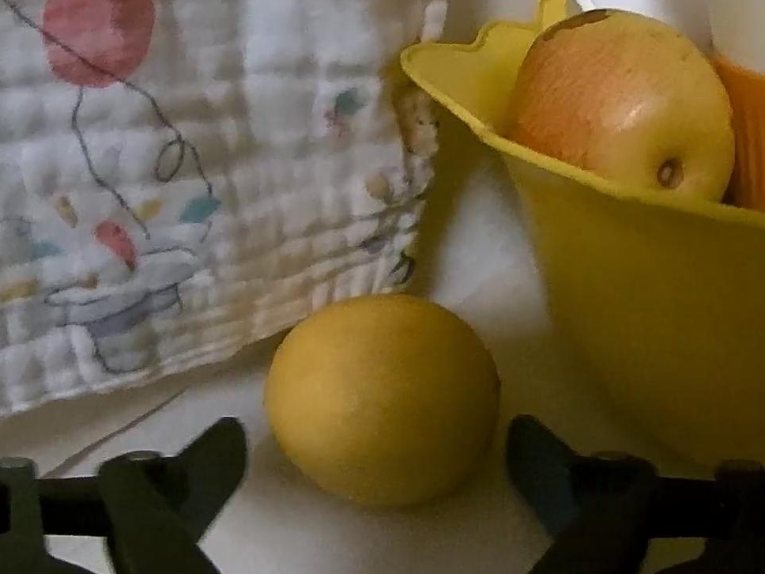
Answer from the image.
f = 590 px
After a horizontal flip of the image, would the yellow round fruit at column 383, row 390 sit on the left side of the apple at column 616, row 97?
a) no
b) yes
a)
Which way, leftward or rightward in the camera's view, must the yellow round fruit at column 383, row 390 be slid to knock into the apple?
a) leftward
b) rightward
b)
